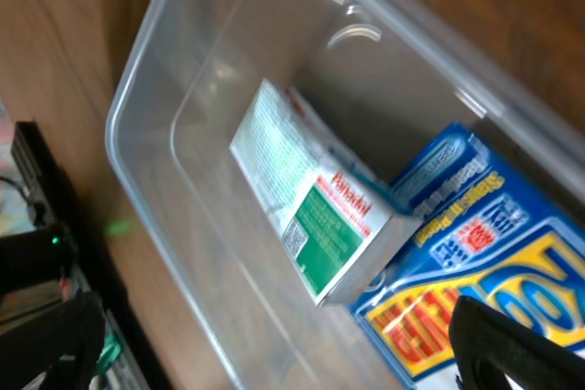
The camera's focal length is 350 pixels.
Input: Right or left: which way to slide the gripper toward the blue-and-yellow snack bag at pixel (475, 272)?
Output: right
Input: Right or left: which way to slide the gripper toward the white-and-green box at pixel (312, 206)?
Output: right
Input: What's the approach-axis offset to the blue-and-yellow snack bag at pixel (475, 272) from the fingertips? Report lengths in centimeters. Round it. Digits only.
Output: 4
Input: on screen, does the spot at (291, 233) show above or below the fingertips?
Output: above
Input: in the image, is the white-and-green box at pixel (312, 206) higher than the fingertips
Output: yes
